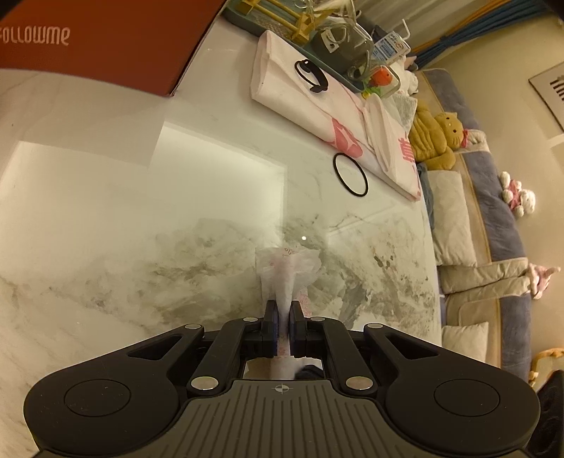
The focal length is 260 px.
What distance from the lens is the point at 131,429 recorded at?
0.132 ft

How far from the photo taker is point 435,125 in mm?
1181

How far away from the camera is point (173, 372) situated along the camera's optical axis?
0.212ft

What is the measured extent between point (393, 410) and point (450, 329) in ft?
3.92

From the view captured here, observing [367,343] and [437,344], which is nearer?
[367,343]

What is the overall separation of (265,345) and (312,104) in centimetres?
24.0

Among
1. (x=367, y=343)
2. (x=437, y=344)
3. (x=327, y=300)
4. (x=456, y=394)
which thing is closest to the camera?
(x=456, y=394)

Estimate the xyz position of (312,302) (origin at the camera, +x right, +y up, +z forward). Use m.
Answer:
(0.023, -0.044, 0.199)

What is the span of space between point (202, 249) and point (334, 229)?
0.410ft

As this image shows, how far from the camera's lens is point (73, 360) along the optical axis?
0.10m

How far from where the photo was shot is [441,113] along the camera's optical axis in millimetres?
1225

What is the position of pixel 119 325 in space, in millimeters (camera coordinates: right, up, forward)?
(-87, -43, 118)

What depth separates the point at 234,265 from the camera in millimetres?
170

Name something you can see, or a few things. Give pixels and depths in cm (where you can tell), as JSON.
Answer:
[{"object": "black ring", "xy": [350, 174]}, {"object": "marble table", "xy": [140, 229], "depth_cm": 13.9}, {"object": "shopping bag", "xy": [287, 271], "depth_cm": 14.0}, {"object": "plush toy", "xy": [440, 140], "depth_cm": 116.9}, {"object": "red box", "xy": [88, 38]}]

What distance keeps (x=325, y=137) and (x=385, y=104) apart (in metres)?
0.30

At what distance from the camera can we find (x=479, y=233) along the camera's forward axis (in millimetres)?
1011

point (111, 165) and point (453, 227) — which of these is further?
point (453, 227)

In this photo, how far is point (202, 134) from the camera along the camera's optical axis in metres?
0.18
